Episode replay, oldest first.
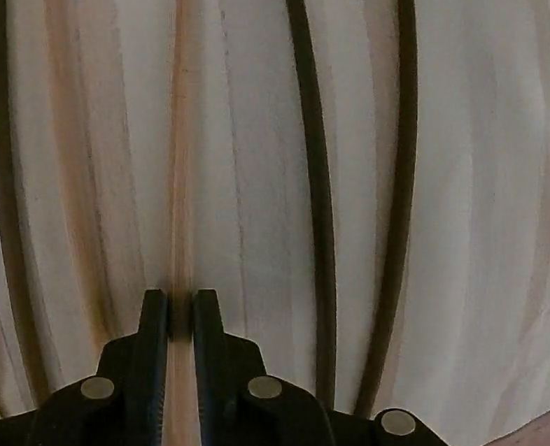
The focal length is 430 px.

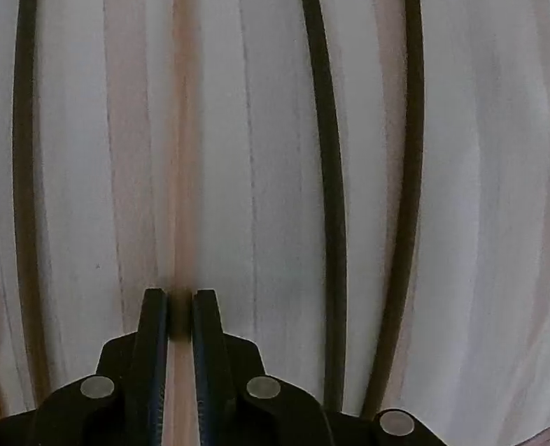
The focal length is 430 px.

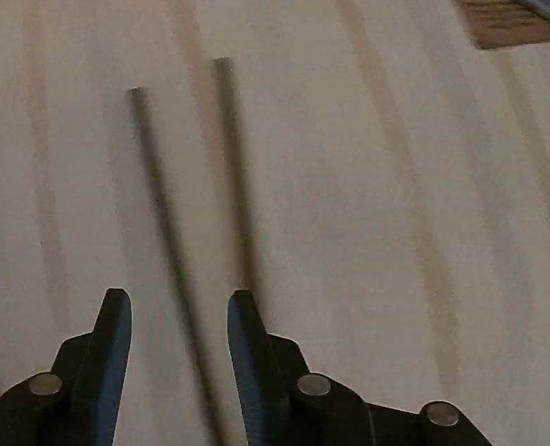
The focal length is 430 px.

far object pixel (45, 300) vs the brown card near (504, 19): the brown card near (504, 19)
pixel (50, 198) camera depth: 7.2 inches
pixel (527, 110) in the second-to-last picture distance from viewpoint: 5.6 inches
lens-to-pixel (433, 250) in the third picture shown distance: 7.2 inches
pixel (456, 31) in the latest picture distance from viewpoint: 7.8 inches
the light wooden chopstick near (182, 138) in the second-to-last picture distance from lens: 4.6 inches
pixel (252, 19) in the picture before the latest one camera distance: 4.5 inches
